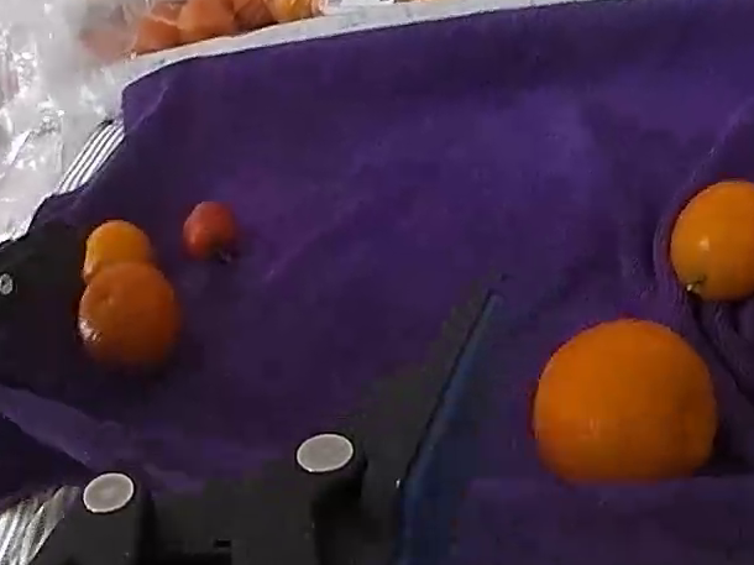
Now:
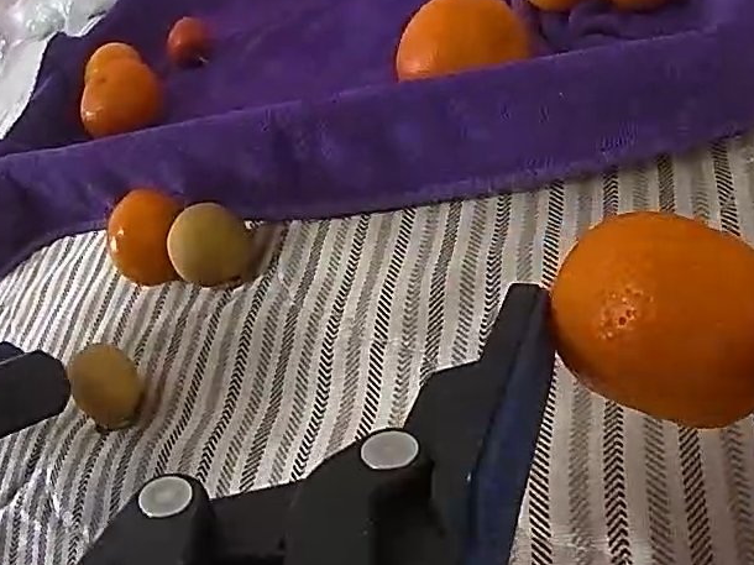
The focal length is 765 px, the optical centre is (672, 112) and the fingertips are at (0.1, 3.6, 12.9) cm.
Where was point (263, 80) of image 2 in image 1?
[304, 308]
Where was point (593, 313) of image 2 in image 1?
out of view
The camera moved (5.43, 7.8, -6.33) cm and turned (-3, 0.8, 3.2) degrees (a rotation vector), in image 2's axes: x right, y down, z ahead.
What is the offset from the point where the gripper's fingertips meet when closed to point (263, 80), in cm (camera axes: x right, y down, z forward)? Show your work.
In image 1: (304, 308)
Lens distortion: too large to triangulate
Depth ≈ 29.1 cm
Right of the camera ≈ -17.3 cm
Down from the camera ≈ -1.3 cm
Offset = (right, down, depth) − fingertips = (-17.3, -1.3, 29.1) − (0.1, 3.6, 12.9) = (-17.4, -4.9, 16.2) cm
Would closing now pinch that exact spot? no
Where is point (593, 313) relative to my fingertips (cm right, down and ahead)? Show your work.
In image 1: out of view, so can't triangulate
Depth ≈ 11.2 cm
Right of the camera = (x − centre x) × depth / focal length = (593 − 672) × 11.2 / 765 = -1.2 cm
Down from the camera = (y − centre y) × depth / focal length = (313 − 112) × 11.2 / 765 = 2.9 cm
Offset = (right, down, depth) − fingertips = (-1.2, 2.9, 11.2) − (0.1, 3.6, 12.9) = (-1.3, -0.7, -1.7) cm
Would closing now pinch that exact spot? maybe
